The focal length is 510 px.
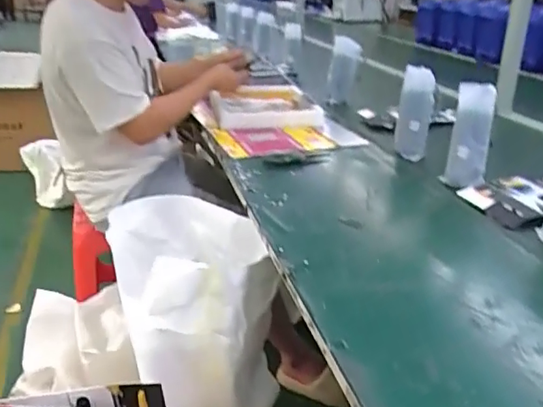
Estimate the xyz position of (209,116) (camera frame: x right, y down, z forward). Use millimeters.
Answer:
(-179, -250, 1468)

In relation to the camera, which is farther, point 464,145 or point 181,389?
point 464,145

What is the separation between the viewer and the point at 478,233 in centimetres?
95.0

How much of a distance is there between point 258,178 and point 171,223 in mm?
243

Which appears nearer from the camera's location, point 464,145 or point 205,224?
point 464,145

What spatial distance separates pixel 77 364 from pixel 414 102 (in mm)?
968

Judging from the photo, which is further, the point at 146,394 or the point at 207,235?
the point at 207,235

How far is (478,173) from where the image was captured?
107.3 cm

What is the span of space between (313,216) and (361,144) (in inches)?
19.30

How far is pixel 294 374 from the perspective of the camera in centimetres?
152.4

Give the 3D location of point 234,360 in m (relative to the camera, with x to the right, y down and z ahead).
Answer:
(-0.067, 0.287, 0.936)

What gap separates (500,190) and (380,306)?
1.596 ft

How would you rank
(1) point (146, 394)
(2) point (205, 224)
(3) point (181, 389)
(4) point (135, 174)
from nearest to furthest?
(1) point (146, 394)
(3) point (181, 389)
(2) point (205, 224)
(4) point (135, 174)

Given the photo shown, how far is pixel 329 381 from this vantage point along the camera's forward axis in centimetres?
147.7

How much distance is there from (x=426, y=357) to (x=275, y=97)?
3.873 feet

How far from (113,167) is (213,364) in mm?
695

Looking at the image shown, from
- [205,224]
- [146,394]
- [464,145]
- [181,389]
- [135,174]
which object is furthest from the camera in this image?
[135,174]

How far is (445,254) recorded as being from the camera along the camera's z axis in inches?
37.86

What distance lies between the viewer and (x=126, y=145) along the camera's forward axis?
1.35m

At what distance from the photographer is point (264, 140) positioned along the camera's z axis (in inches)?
51.15

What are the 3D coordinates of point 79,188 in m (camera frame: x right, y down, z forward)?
(-0.553, -0.042, 1.475)

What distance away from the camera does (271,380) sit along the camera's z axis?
1220 mm

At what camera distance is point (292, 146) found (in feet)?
4.20
